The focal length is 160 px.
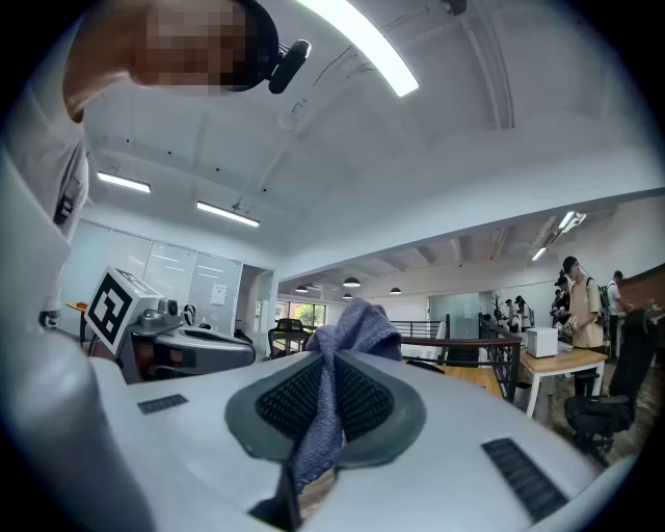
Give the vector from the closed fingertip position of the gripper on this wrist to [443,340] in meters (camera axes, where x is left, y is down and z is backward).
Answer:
(-1.149, 0.656, -1.246)

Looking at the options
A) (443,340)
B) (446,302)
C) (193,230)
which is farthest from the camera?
(446,302)

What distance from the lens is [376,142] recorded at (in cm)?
202.0

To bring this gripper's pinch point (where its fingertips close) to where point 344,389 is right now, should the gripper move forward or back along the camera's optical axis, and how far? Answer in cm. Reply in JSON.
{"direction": "back", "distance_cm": 1.9}

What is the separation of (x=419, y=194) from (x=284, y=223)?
10.478ft

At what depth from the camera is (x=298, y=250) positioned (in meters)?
3.80

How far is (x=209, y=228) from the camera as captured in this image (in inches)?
117.08

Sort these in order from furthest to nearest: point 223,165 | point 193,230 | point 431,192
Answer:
point 193,230, point 223,165, point 431,192

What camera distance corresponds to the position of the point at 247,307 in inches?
204.14

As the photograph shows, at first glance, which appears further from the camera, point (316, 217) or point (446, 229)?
point (316, 217)

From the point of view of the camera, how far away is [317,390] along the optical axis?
0.09 m

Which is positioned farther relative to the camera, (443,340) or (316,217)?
(316,217)

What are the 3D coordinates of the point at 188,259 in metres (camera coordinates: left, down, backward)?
(3.070, -0.268, -2.645)

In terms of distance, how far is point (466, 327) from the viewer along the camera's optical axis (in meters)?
4.69

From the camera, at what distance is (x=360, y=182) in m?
2.69

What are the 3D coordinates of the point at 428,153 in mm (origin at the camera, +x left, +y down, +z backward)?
(-1410, -1746, -1771)

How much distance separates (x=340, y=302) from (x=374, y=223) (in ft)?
17.32

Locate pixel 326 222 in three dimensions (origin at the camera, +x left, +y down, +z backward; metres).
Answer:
(0.125, -1.026, -3.201)

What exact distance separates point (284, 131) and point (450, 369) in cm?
356.0

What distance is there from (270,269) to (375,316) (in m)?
4.21

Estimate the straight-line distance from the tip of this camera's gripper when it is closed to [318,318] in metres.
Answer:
6.94

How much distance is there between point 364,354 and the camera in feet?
0.31

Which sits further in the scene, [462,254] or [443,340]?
[462,254]

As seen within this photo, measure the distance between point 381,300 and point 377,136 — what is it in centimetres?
643.9

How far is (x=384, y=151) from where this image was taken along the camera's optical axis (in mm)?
2134

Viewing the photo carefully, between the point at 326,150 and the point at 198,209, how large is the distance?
10.015 feet

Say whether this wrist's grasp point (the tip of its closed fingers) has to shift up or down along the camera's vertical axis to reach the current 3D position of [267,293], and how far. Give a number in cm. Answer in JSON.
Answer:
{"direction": "down", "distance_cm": 54.6}
